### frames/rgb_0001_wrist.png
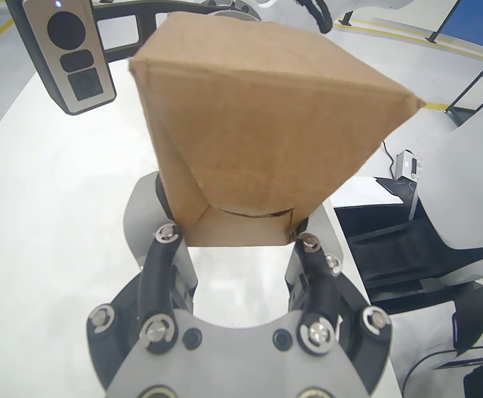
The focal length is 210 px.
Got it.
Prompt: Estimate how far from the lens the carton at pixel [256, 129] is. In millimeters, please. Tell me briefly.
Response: Its depth is about 59 mm.

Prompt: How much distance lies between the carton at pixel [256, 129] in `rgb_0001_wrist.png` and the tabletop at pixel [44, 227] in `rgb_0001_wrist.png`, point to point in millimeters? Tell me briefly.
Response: About 351 mm apart.

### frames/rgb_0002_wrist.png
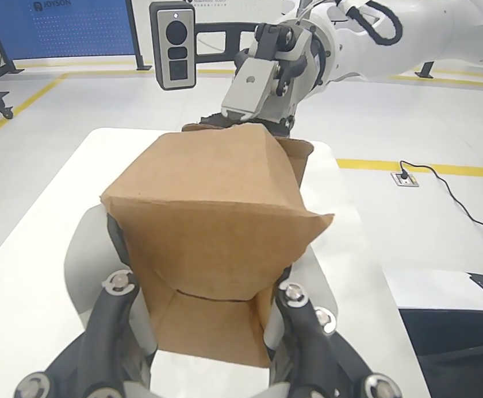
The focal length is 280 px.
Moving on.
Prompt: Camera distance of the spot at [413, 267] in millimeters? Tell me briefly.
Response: The spot at [413, 267] sits about 1202 mm away.

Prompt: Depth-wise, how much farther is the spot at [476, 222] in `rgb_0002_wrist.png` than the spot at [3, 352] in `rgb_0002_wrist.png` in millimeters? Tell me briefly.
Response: Around 1163 mm deeper.

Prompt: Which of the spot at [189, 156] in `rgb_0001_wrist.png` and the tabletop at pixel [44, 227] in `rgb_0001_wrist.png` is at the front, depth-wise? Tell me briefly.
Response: The spot at [189, 156] in `rgb_0001_wrist.png` is nearer.

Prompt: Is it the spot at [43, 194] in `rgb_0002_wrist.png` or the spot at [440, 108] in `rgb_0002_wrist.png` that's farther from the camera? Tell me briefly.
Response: The spot at [440, 108] in `rgb_0002_wrist.png` is further.

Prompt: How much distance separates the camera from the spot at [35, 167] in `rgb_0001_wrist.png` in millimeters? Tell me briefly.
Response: The depth is 315 mm.

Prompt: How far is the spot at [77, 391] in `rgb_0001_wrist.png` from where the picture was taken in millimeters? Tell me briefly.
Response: The camera is 196 mm from the spot at [77, 391] in `rgb_0001_wrist.png`.

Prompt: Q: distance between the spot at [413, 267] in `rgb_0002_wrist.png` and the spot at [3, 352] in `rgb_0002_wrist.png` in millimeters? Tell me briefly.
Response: About 1379 mm apart.

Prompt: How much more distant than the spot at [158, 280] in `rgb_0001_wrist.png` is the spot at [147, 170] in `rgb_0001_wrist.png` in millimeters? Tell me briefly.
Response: I'd say 272 mm.

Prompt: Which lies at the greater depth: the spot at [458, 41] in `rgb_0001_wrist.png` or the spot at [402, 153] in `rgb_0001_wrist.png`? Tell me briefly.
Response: The farther one is the spot at [458, 41] in `rgb_0001_wrist.png`.

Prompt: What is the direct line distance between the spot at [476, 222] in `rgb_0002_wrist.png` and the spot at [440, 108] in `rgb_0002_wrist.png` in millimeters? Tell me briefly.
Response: About 1403 mm.

